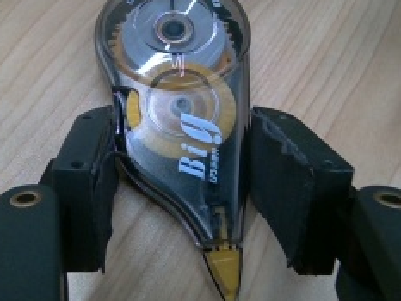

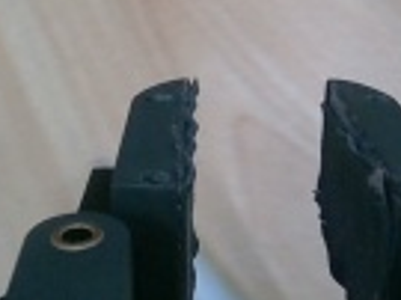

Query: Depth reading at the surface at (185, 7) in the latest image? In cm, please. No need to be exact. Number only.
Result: 19
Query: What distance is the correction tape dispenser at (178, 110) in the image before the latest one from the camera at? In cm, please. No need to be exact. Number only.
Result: 9
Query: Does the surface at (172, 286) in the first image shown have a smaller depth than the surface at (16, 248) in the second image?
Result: yes
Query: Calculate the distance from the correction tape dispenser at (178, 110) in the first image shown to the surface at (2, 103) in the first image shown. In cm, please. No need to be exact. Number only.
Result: 6
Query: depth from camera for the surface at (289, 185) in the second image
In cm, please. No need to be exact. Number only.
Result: 16
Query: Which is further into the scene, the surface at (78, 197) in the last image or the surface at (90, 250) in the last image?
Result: surface at (78, 197) in the last image
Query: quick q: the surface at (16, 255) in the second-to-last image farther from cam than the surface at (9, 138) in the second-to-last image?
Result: no
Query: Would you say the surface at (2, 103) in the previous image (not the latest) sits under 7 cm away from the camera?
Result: no
